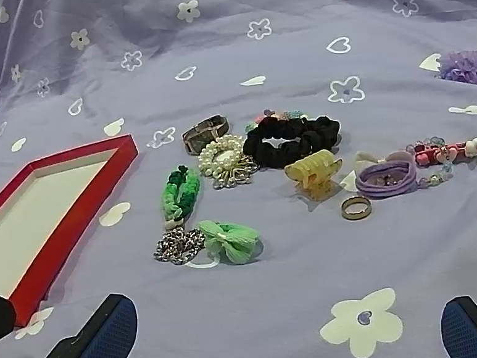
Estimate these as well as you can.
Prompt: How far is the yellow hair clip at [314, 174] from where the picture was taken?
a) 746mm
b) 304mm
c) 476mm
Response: b

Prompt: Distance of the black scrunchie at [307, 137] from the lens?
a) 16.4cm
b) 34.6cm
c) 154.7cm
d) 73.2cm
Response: b

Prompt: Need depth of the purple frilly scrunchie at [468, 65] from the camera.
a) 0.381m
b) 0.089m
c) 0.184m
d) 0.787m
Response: a

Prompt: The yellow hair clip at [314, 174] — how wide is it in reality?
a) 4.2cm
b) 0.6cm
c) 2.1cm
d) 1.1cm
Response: a

